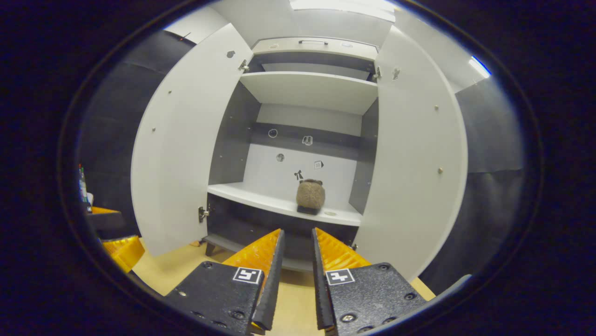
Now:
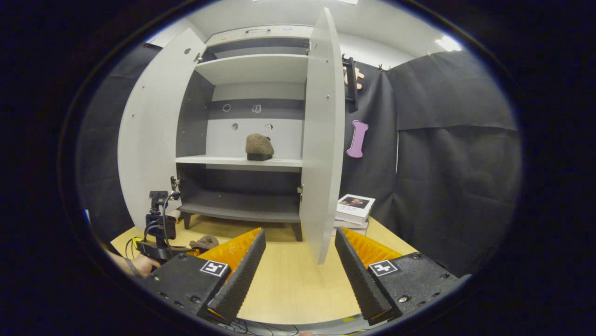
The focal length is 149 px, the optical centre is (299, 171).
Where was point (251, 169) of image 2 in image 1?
hidden
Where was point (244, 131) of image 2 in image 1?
[291, 166]
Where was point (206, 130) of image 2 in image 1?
[246, 156]
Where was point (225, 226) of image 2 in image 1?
hidden
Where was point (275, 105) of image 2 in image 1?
[330, 138]
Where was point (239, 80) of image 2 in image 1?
[290, 102]
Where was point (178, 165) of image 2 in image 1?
[209, 195]
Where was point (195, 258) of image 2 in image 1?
on the gripper
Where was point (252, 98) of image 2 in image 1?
[303, 126]
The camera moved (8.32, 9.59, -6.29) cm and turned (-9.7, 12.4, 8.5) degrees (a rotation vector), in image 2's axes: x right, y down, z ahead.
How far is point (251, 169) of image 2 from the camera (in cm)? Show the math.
In image 1: hidden, so can't triangulate
Estimated depth: about 69.8 cm
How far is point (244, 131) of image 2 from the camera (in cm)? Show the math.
In image 1: (291, 166)
Lens distortion: too large to triangulate
Estimated depth: about 67.8 cm
